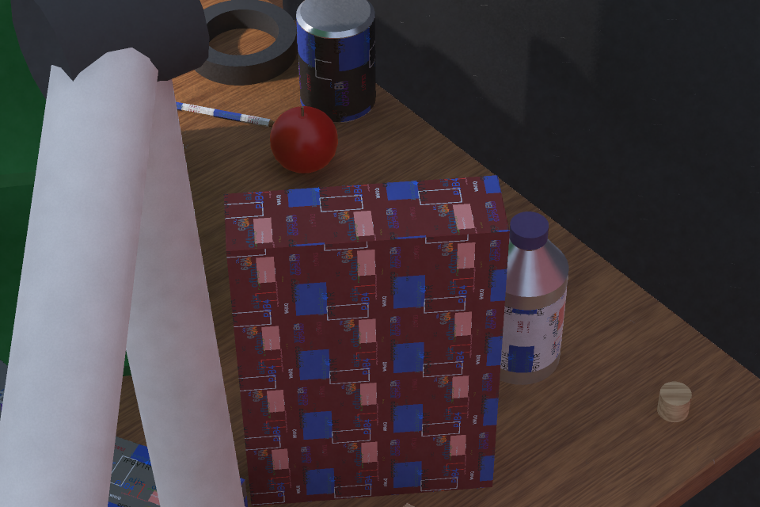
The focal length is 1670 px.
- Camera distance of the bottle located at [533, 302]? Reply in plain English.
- Measured from the camera, the bottle located at [533, 302] is 1.31 m away.
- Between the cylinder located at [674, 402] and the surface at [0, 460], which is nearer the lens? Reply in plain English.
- Of the surface at [0, 460] and the cylinder located at [674, 402], the camera is closer to the surface at [0, 460].
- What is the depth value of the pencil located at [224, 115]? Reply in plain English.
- The range from the camera to the pencil located at [224, 115] is 1.61 m.
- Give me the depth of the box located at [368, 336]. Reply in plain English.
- The camera's distance to the box located at [368, 336] comes out to 1.16 m.
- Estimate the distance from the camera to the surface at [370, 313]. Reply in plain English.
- The range from the camera to the surface at [370, 313] is 1.15 m.
